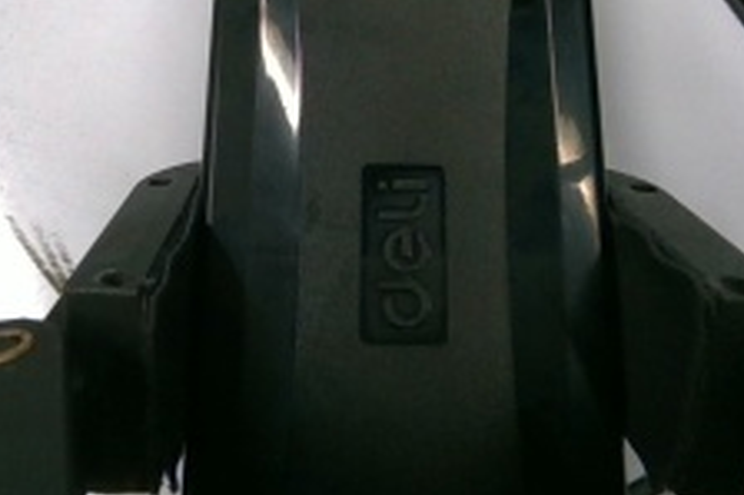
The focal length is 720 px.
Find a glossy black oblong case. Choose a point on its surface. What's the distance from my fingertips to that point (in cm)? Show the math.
Where the fingertips would meet: pixel (374, 204), depth ≈ 11.2 cm
Glossy black oblong case: pixel (403, 413), depth ≈ 7.2 cm
Forward = object depth − fingertip depth = 7.2 − 11.2 = -4.0 cm
Right of the fingertips ≈ 0.0 cm
Down from the fingertips ≈ 1.9 cm
Total distance = √(forward² + right² + down²) = √((-4.0)² + 0.0² + 1.9²) = 4.4 cm
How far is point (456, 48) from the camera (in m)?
0.081
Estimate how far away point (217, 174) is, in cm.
8.0
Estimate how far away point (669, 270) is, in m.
0.067
